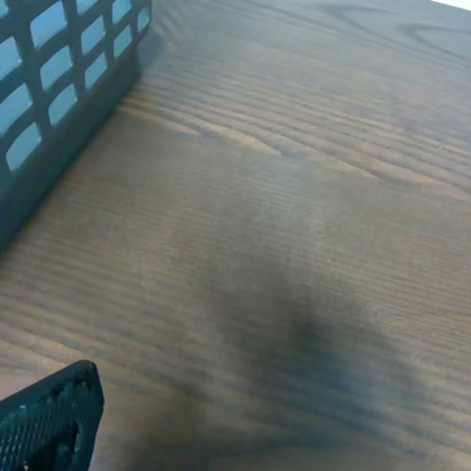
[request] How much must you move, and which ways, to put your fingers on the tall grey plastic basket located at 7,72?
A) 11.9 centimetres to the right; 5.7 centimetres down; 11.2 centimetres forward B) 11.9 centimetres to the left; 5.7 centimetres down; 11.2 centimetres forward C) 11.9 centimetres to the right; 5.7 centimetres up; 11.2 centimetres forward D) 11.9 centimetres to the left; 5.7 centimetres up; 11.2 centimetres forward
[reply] D)
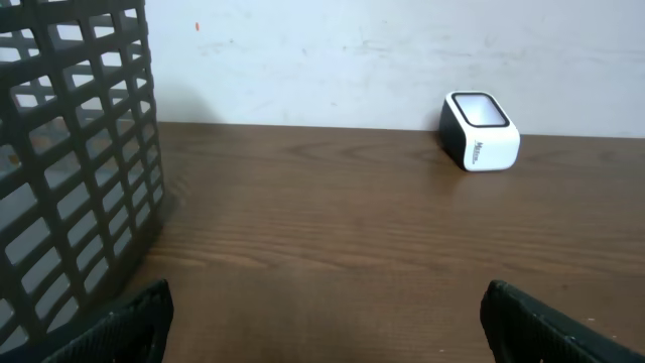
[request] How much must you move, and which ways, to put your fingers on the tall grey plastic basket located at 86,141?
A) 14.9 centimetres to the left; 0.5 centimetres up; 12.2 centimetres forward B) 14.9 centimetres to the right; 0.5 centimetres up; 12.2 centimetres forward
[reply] A)
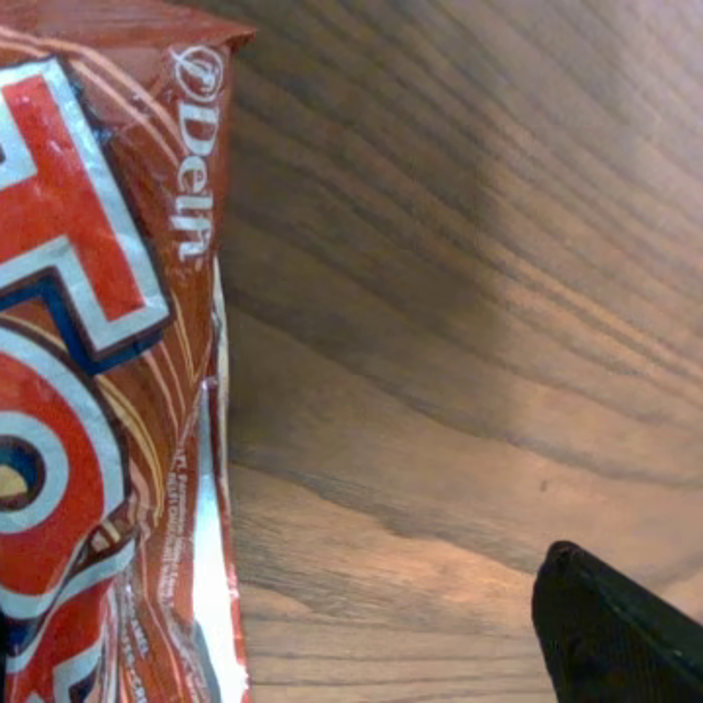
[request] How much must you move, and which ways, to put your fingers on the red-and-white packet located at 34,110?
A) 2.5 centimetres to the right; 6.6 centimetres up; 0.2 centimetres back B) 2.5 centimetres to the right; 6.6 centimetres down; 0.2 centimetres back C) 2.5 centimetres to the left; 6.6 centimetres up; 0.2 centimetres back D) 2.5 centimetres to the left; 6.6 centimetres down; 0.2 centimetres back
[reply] C)
